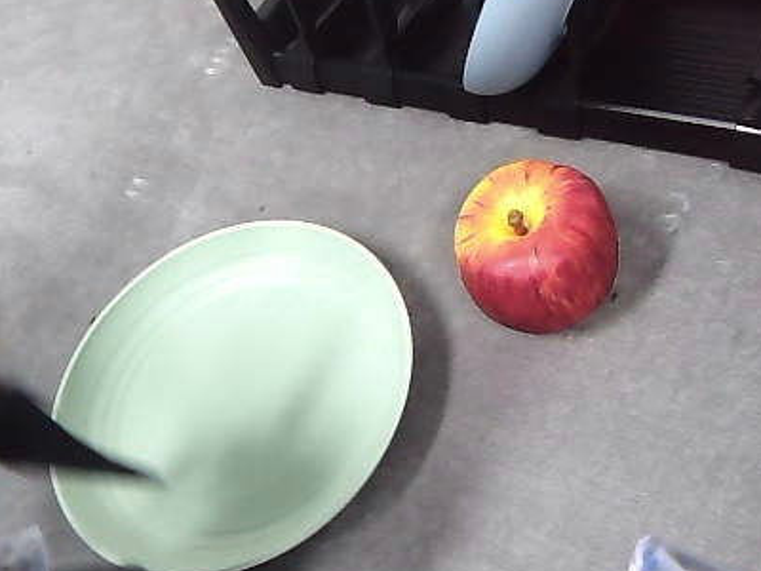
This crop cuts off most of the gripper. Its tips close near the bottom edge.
(1) Calculate the tool-frame translation, excluding approach, that aligns the gripper with the rack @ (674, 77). Give it in millimetres. Return JSON. Count right and down as positive.
Solution: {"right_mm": 167, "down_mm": -65}
(2) To aim at the apple, where should the TCP go, across and up or down, in millimetres? Return JSON. Count right and down as positive.
Solution: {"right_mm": 80, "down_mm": -3}
(3) Which direction and how far sideways to align the fingertips with the green plate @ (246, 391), in millimetres? Return JSON. Positive means right.
Solution: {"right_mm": -52}
(4) Along the gripper's forward direction, how far do the fingertips have left to the apple, in millimetres? Return JSON.
Solution: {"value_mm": 234}
